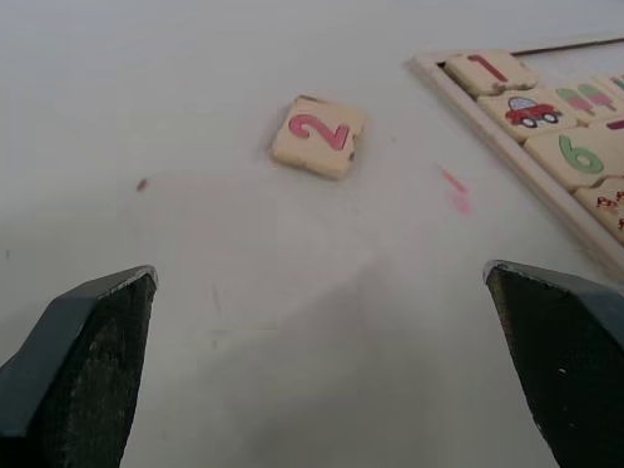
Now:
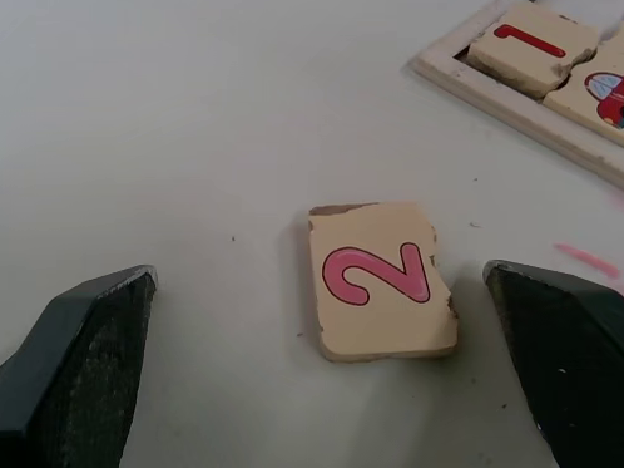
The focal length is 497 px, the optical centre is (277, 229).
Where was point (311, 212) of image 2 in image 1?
[298, 96]
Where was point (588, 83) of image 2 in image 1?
[511, 99]
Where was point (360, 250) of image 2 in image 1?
[315, 118]
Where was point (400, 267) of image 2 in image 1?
[333, 132]
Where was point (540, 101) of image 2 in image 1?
[475, 99]
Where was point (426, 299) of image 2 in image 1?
[339, 149]
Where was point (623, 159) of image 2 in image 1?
[506, 143]
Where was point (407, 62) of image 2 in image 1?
[406, 61]
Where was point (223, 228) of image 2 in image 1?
[248, 90]
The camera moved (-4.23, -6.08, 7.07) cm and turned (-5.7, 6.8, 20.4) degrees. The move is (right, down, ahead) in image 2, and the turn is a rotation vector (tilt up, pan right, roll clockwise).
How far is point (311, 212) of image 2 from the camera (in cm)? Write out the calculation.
Match in image 1: (298, 96)
Lens distortion: small
With the camera's turn undone = (298, 96) rotated by (5.7, -6.8, -20.4) degrees = (181, 53)
Shift in y = 53 - 212 = -159 px
Pixels from centre = 53 - 229 = -176 px
Depth = (focal length · move down - pixels from centre · move ahead) / shift = (497 · (-6.08) - (-176) · 7.07) / (-159) = (-3021.76 - (-1244.32)) / (-159) = -1777.44 / (-159) = 11.2 cm
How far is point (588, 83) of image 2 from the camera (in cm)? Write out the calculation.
Match in image 1: (511, 99)
Lens distortion: small
With the camera's turn undone = (511, 99) rotated by (5.7, -6.8, -20.4) degrees = (384, -12)
Shift in x = 384 - 588 = -204 px
Pixels from centre = 384 - 277 = 107 px
Depth = (focal length · move right - pixels from centre · move ahead) / shift = (497 · (-4.23) - 107 · 7.07) / (-204) = (-2102.31 - 756.49) / (-204) = -2858.8 / (-204) = 14.0 cm
